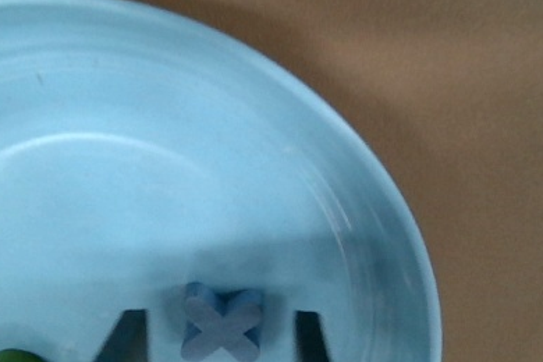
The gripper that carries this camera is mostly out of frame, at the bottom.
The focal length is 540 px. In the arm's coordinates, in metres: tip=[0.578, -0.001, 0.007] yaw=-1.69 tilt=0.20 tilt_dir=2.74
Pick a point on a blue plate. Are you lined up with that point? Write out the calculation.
Blue plate: pixel (29, 163)
Spot straight below the gripper: (219, 356)
Gap right in the picture ≈ -0.056 m
Gap up in the picture ≈ 0.060 m
Picture right, in the arm's axes = (cos(yaw), sin(yaw)) = (cos(-1.69), sin(-1.69)) = (-0.119, -0.993)
Picture up, in the arm's axes = (-sin(yaw), cos(yaw)) = (0.993, -0.119)
Move = gap right × picture right + gap up × picture up = -0.056 × (-0.119, -0.993) + 0.060 × (0.993, -0.119) = (0.066, 0.048) m
Target = tip + move = (0.578, -0.001) + (0.066, 0.048) = (0.644, 0.047) m
Distance to move = √(0.066² + 0.048²) = 0.082 m
Lined up (within 0.02 m)? 0.082 ≥ 0.02, so no
